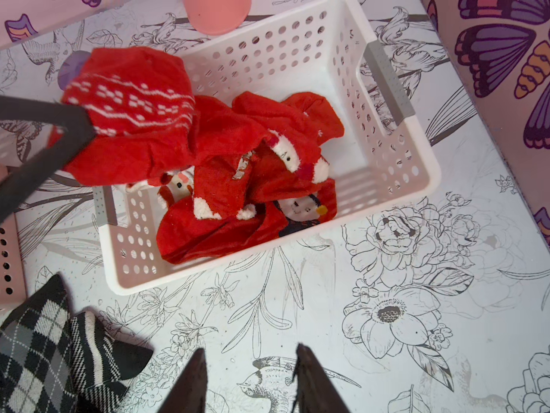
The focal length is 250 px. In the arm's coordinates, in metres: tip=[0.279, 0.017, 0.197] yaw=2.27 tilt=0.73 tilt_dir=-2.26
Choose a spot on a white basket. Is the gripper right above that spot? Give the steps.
White basket: at (298, 52)
Where the gripper would land: (278, 314)
Gap right in the image ~ 0.031 m
Gap up in the image ~ 0.281 m
Image right, in the arm's axes = (cos(yaw), sin(yaw)) = (cos(2.27), sin(2.27)) = (-0.644, 0.765)
Image up, in the arm's axes = (-sin(yaw), cos(yaw)) = (-0.765, -0.644)
Move = gap right * image right + gap up * image up = 0.031 * (-0.644, 0.765) + 0.281 * (-0.765, -0.644) = (-0.235, -0.157) m
New position = tip + move = (0.279, 0.017) + (-0.235, -0.157) = (0.044, -0.140) m
Distance to move = sqrt((-0.235)**2 + (-0.157)**2) = 0.283 m
Lined up (within 0.02 m)? 0.283 >= 0.02, so no
